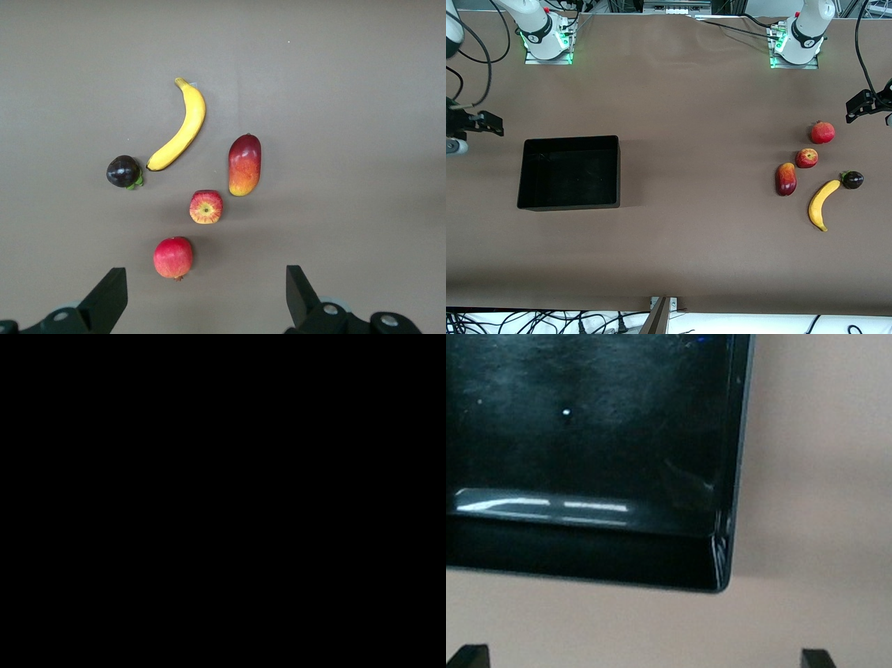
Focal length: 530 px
What's the depth of the box at pixel (566, 441) in this frame (centimeters)? Digits only.
=> 50.2
Where along the depth axis is the surface at (734, 514), counting from the camera (centimeters)? Digits only.
=> 41.2
Which is closest to the camera between the surface at (822, 369) and the surface at (865, 623)?
=> surface at (822, 369)
What's the distance from my viewpoint to the surface at (684, 509) (centimeters)? Digits only.
=> 51.2
